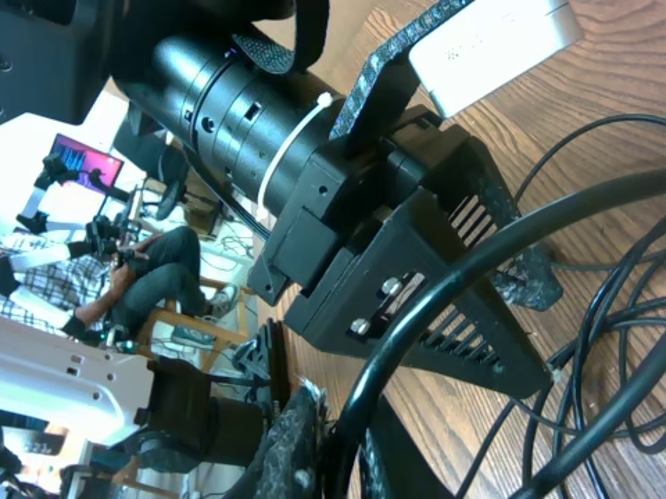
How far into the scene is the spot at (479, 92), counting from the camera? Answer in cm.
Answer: approx. 13 centimeters
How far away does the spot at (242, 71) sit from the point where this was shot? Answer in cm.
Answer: approx. 16 centimeters
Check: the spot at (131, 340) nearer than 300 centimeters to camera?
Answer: yes
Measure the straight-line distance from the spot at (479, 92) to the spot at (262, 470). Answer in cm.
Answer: approx. 11 centimeters
